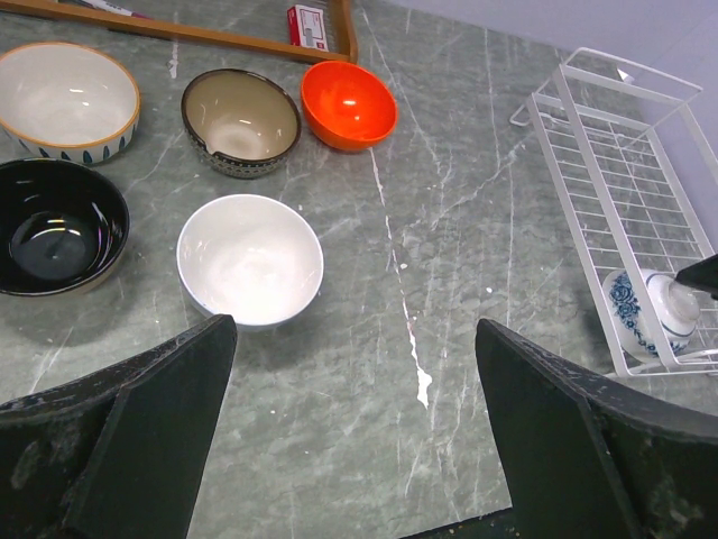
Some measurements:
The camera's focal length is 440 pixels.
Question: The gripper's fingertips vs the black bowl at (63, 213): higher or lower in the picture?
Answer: In the picture, the gripper's fingertips appear lower than the black bowl at (63, 213).

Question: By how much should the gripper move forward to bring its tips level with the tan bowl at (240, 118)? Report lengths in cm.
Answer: About 33.6 centimeters along the axis.

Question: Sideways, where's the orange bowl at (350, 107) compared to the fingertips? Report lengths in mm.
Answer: Approximately 15 millimeters to the left.

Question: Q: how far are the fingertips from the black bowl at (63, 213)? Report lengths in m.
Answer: Something like 0.324 meters.

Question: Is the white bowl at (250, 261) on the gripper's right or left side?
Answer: For the white bowl at (250, 261), it's left.

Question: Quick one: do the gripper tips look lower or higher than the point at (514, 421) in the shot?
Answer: In the shot, the gripper tips appear higher than the point at (514, 421).

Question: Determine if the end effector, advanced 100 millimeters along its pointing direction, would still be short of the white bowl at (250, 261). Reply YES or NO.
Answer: YES.

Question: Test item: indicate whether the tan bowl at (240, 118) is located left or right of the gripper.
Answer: Should be left.

